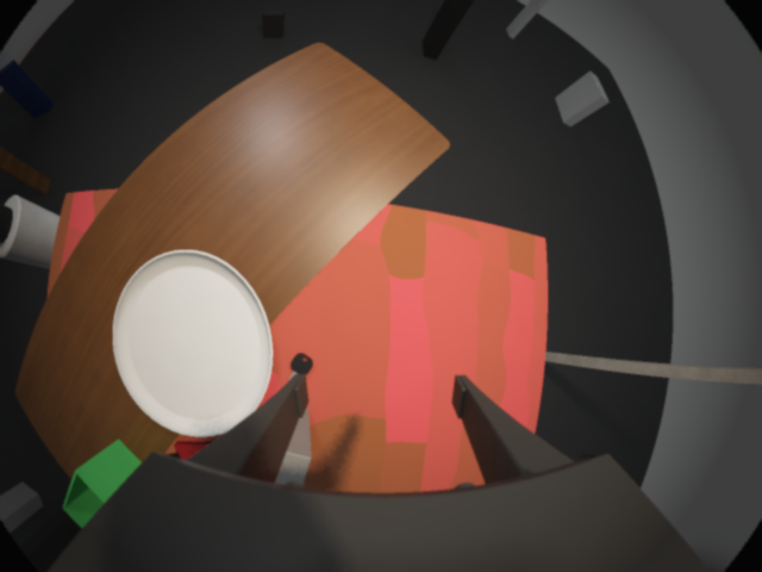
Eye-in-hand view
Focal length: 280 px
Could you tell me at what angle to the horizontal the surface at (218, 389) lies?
0 deg
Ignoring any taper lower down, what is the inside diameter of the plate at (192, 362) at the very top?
0.16 meters
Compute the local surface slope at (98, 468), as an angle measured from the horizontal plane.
90 deg
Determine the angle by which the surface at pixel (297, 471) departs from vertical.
90 deg
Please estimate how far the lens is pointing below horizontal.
74 deg
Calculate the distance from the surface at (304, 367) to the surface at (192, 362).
0.11 meters
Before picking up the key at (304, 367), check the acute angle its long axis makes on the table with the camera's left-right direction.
56 deg
